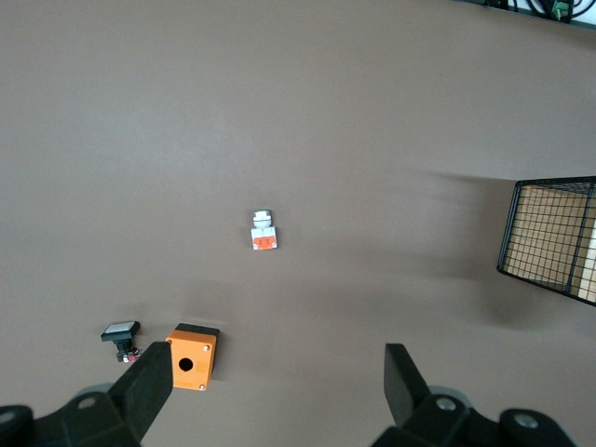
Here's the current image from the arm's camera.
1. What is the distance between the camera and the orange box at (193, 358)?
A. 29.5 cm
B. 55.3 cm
B
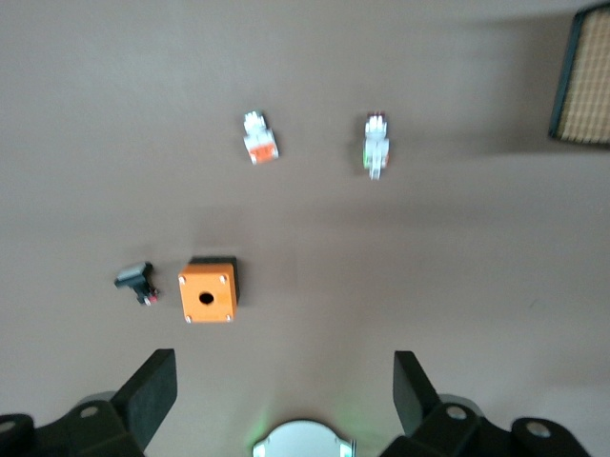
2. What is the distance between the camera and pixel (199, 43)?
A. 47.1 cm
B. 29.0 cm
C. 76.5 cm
A
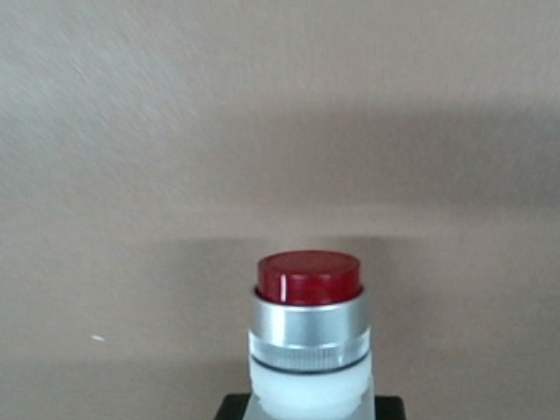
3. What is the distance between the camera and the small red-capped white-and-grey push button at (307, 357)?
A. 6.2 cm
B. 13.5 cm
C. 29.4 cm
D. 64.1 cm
B
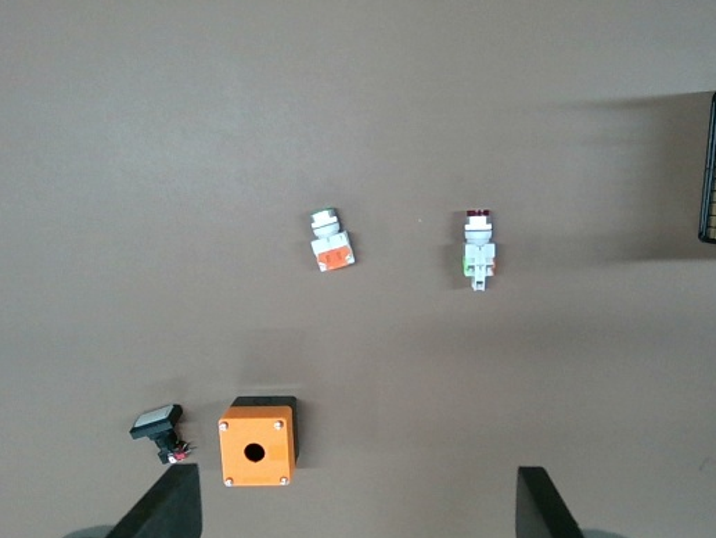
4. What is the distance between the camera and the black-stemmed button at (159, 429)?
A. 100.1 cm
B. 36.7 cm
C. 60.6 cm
C
